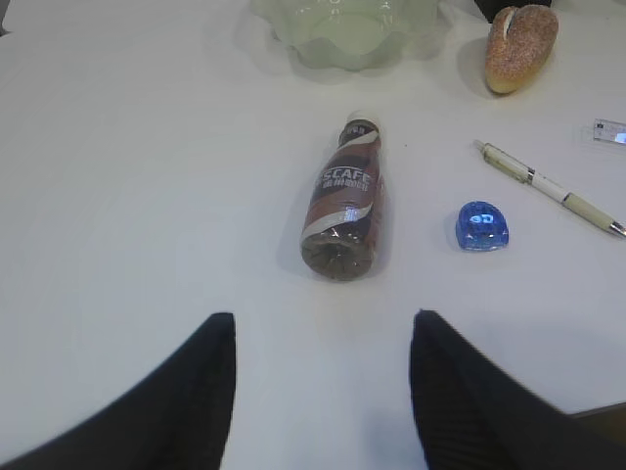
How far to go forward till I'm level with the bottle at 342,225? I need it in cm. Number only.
20.6
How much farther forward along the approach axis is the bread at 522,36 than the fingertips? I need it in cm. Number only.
38.8
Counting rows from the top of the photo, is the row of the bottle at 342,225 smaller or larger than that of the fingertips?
Smaller
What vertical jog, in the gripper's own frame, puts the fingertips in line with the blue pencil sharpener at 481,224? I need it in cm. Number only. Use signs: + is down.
+6.6
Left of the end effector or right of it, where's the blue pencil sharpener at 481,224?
right
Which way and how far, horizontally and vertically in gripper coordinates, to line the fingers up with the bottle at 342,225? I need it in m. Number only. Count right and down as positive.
[+0.016, +0.050]
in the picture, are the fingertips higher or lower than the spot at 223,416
Higher
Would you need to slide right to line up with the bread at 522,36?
Yep
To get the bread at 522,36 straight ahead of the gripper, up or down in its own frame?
up
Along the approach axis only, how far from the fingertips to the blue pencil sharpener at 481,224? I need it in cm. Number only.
24.9
